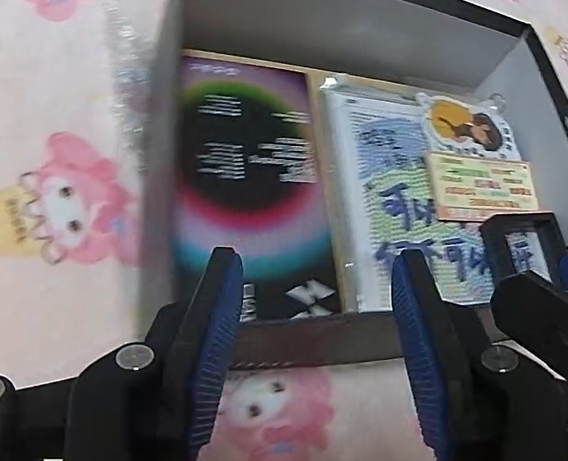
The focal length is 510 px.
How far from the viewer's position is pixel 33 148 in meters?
0.284

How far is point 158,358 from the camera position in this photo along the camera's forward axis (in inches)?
3.39

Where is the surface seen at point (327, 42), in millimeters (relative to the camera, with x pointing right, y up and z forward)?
(33, 144, 369)

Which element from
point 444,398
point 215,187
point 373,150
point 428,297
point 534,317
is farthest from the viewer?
point 373,150

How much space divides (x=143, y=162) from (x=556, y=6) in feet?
1.914

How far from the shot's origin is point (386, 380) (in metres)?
0.312

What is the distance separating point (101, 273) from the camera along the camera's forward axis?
277mm

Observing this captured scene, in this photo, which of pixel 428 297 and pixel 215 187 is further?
pixel 215 187

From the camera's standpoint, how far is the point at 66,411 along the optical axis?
7.8cm

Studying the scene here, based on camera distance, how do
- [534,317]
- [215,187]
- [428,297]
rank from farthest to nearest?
[215,187] → [534,317] → [428,297]

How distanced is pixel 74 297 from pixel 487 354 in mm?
238

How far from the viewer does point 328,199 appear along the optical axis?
1.016 ft

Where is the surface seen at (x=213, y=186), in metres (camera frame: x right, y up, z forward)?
(-0.039, 0.024, 0.282)

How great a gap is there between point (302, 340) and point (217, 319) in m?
0.137

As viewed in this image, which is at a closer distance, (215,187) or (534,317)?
(534,317)

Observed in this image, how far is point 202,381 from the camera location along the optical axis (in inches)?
3.36

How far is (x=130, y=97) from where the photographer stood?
1.055 feet

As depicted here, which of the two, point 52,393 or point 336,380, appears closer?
point 52,393

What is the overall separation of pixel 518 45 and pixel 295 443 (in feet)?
1.178

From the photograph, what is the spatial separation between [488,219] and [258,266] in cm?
17.0

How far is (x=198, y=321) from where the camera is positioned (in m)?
0.096

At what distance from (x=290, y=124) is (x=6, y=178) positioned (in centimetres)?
18.1

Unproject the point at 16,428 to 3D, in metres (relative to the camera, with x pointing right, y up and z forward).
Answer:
(-0.044, -0.035, 0.071)
